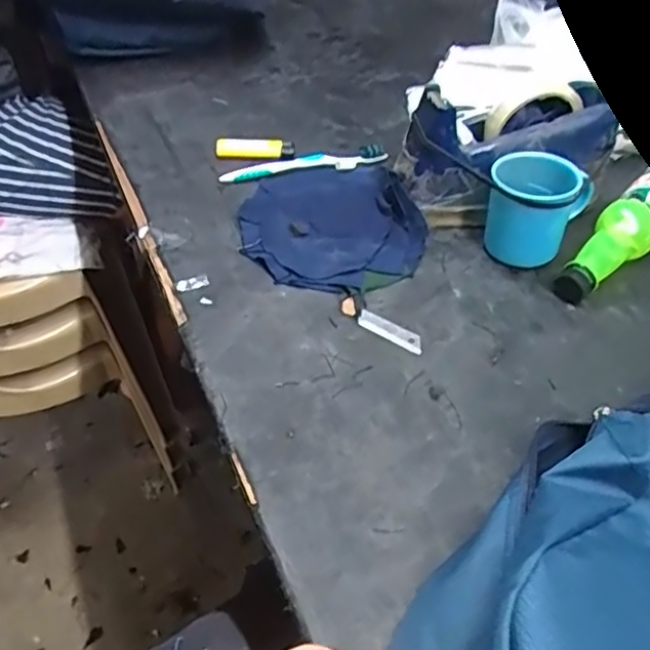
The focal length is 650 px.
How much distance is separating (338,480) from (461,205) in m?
0.30

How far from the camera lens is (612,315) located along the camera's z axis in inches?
22.19

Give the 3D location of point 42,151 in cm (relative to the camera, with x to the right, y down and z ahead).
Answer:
(-35.5, -21.9, 82.0)

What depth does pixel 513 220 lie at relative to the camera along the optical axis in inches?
22.73

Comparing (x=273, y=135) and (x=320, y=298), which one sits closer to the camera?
(x=320, y=298)

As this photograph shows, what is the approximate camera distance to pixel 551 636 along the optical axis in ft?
0.95

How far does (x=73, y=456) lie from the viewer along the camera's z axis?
53.50 inches

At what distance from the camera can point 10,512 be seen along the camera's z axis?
1.27 meters

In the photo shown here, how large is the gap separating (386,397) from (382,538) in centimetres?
11.0

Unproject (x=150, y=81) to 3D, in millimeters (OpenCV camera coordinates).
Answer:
(-204, -284, 760)

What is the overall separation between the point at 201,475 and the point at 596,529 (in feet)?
3.50

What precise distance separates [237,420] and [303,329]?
102 mm

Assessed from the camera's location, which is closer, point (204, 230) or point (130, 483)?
point (204, 230)

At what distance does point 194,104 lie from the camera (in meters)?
0.73

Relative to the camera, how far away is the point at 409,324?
0.54 m

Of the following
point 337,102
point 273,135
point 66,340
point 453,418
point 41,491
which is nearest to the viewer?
point 453,418

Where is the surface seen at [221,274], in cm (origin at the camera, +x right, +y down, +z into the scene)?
(-8.9, -4.4, 56.2)

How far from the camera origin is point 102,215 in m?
0.87

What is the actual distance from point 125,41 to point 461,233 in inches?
18.30

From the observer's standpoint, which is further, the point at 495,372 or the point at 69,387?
the point at 69,387

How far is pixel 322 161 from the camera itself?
26.76 inches

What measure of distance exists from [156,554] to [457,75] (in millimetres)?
976

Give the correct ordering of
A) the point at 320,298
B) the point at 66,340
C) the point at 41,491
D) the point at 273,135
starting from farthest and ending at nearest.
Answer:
the point at 41,491 > the point at 66,340 > the point at 273,135 > the point at 320,298
